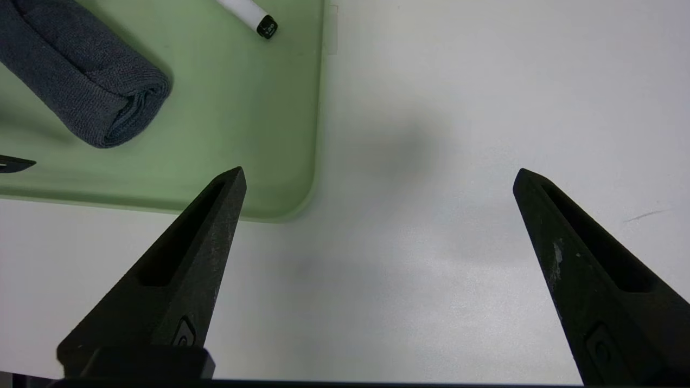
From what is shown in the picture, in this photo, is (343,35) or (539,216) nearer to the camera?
(539,216)

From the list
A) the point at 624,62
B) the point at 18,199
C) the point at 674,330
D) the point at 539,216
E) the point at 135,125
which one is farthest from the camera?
the point at 18,199

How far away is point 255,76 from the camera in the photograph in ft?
0.76

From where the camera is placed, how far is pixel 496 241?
220 mm

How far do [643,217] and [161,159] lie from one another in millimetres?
312

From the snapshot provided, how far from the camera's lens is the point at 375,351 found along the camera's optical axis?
0.24 meters

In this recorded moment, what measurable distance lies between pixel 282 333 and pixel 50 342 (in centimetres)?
18.7

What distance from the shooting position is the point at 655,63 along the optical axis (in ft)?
0.66

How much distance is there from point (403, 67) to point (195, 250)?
0.598 ft

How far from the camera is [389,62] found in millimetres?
222

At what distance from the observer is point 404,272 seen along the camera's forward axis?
0.754ft

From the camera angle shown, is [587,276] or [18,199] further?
[18,199]

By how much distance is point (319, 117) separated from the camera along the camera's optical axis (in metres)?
0.23

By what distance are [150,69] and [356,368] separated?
0.774ft

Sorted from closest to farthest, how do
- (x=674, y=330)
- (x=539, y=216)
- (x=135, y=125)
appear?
1. (x=674, y=330)
2. (x=539, y=216)
3. (x=135, y=125)

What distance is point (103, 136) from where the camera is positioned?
219 mm

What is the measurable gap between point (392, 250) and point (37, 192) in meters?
0.27

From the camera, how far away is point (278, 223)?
24.0 centimetres

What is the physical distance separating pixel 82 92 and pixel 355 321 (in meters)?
0.21

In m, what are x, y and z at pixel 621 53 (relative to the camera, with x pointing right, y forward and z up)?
(0.162, 0.203, 0.082)

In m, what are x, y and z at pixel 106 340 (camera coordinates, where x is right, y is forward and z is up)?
(-0.041, 0.061, -0.025)

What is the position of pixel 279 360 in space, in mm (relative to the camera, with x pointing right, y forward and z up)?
(-46, 247, -117)

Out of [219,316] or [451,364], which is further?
[219,316]
